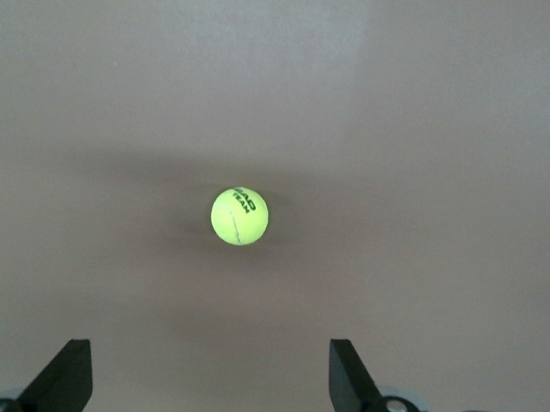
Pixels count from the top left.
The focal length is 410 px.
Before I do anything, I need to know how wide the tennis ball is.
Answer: 6.3 cm
